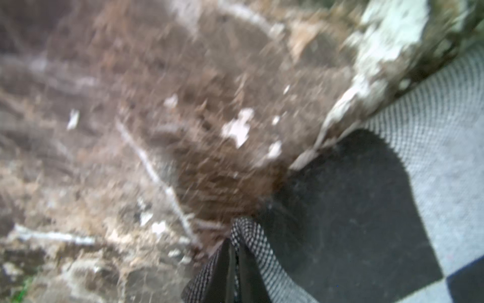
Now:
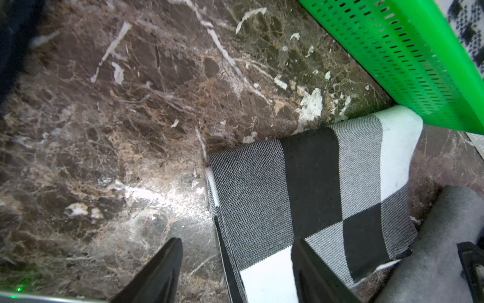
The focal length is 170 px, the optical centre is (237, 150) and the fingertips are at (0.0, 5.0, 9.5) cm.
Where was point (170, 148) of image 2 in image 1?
[81, 166]
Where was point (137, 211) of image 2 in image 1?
[68, 262]
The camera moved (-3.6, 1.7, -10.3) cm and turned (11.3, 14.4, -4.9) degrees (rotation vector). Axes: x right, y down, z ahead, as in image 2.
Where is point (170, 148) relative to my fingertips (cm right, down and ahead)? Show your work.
Match in image 1: (81, 166)
Lens distortion: small
Corrected for the turn = (81, 166) rotated by (-11.3, -14.4, 4.9) degrees = (-37, 192)
Disparity in x = -37 - 170 = -207 px
Pixels from centre = -37 - 237 = -274 px
Depth = (focal length * move right - pixels from centre * move ahead) / disparity = (170 * (-3.6) - (-274) * (-10.3)) / (-207) = (-612 - 2822.2) / (-207) = -3434.2 / (-207) = 16.6 cm
Right of the camera = (x - centre x) * depth / focal length = (170 - 237) * 16.6 / 170 = -6.5 cm
Down from the camera = (y - centre y) * depth / focal length = (148 - 150) * 16.6 / 170 = -0.2 cm
From the fingertips = (right, down, depth) - fingertips = (-6.5, -0.2, 16.6) - (0.0, 5.0, 9.5) = (-6.5, -5.2, 7.1) cm
Would closing now pinch that exact spot? no
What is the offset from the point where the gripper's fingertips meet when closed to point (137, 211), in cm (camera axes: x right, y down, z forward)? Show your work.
Match in image 1: (68, 262)
Lens distortion: small
Corrected for the turn = (68, 262) rotated by (-11.3, -14.4, 4.9) degrees = (-132, 361)
Disparity in x = -132 - 137 = -269 px
Pixels from centre = -132 - 237 = -369 px
Depth = (focal length * move right - pixels from centre * move ahead) / disparity = (170 * (-3.6) - (-369) * (-10.3)) / (-269) = (-612 - 3800.7) / (-269) = -4412.7 / (-269) = 16.4 cm
Right of the camera ~ -9.7 cm
Down from the camera ~ 5.5 cm
From the fingertips = (right, down, depth) - fingertips = (-9.7, 5.5, 16.4) - (0.0, 5.0, 9.5) = (-9.7, 0.5, 6.9) cm
Would closing now pinch that exact spot? no
